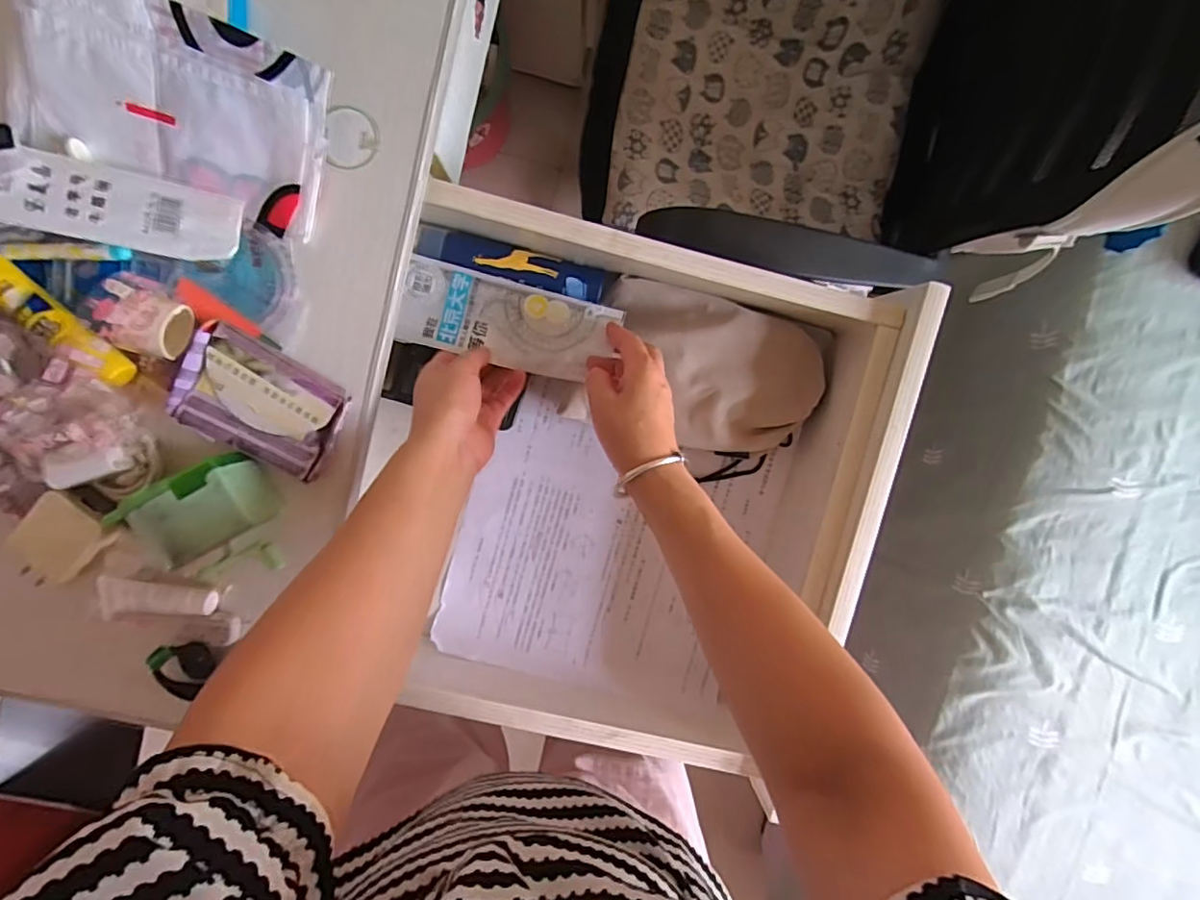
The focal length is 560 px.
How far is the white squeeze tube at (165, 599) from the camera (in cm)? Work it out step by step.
Edges: (97, 597), (220, 597)
Real size ≈ 8.7 cm
Size in the image = 220 − 97 = 123 px
Distance from the camera = focal length × real size ÷ size in the image = 560 × 8.7 ÷ 123 = 39.6 cm
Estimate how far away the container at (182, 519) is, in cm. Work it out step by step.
Edges: (137, 541), (269, 475)
Real size ≈ 9.7 cm
Size in the image = √((269 − 137)² + (541 − 475)²) = 148 px
Distance from the camera = focal length × real size ÷ size in the image = 560 × 9.7 ÷ 148 = 36.7 cm
